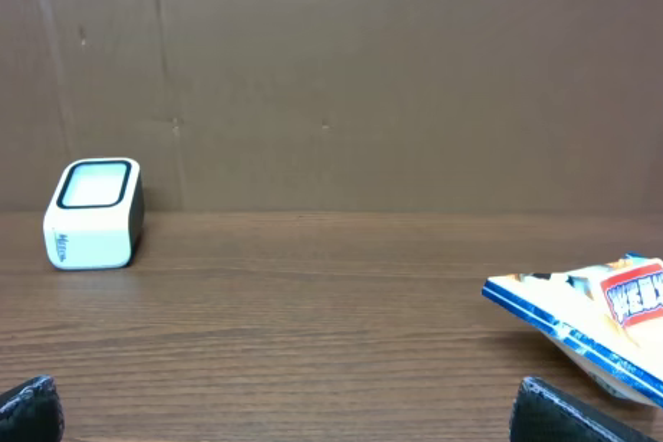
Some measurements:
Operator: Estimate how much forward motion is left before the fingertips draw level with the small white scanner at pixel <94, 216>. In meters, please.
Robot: 0.380 m.
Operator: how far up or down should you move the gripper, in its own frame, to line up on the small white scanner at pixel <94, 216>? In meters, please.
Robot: 0.119 m down.
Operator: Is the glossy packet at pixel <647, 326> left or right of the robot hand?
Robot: Right.
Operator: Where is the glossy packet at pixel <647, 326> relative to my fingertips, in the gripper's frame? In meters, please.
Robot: 0.279 m right; 0.143 m down; 0.224 m forward.
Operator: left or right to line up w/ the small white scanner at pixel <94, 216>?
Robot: Left.
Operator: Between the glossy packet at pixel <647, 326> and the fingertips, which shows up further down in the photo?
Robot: The fingertips.
